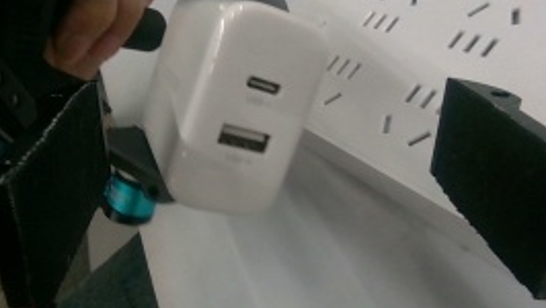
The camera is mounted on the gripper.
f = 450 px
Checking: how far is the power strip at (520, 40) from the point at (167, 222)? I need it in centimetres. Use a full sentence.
The Euclidean distance from the power strip at (520, 40) to the point at (167, 222) measures 18.2 cm.
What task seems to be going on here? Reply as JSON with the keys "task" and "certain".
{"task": "handling a USB charger near a power strip, perhaps to plug it in or unplug it", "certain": false}
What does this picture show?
A white USB charger is seen close up between dark gripper jaws, with a white panel of slotted outlets behind it and part of a hand at the upper left.
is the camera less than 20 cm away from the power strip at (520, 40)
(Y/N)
Y
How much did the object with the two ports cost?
Can't tell from the photo.
